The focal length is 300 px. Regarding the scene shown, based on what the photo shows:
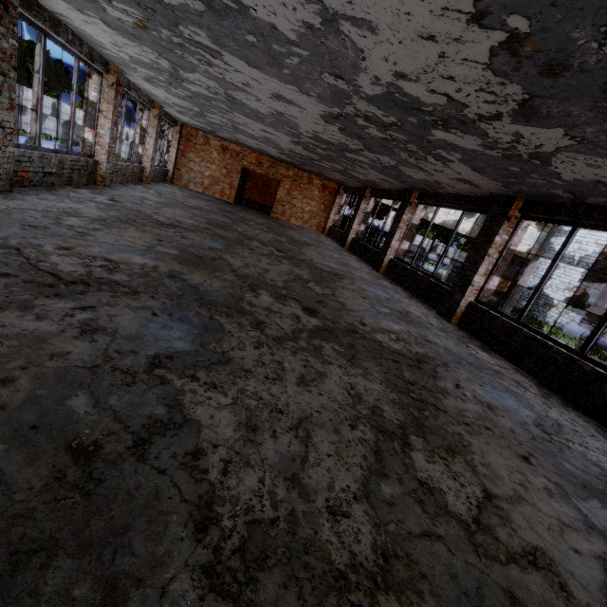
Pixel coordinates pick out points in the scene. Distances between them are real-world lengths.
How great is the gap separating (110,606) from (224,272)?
4.58 meters

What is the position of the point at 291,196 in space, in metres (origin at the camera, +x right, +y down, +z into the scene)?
(-0.76, -6.80, 19.33)

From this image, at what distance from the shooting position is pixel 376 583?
151 centimetres

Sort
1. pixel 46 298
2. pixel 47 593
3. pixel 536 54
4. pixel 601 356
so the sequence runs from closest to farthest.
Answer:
pixel 47 593 < pixel 536 54 < pixel 46 298 < pixel 601 356

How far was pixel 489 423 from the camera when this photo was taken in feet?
11.4

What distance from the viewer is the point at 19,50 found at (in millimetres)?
30453

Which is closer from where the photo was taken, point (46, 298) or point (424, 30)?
point (424, 30)

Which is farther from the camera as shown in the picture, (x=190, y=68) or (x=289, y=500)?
(x=190, y=68)

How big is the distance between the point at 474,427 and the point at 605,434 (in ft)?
8.85

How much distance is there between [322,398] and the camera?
2820 millimetres

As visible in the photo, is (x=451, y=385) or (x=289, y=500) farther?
(x=451, y=385)

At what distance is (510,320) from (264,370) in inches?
237

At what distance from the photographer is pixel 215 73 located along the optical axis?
5.75 metres

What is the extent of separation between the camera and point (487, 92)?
313 cm

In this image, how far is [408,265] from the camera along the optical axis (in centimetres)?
1060

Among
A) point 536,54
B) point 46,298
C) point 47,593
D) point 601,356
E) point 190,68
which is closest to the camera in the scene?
point 47,593

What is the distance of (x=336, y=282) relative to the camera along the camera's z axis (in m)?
7.68

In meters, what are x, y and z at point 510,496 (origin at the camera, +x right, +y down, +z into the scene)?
(1.67, 1.55, 2.44)

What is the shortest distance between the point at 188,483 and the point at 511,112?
4.58 metres

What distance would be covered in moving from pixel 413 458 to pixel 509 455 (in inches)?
50.0

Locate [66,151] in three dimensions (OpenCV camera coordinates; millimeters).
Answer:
(-5790, -3724, 7426)

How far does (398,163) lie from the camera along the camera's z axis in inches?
303

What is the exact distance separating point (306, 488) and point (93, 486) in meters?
1.15
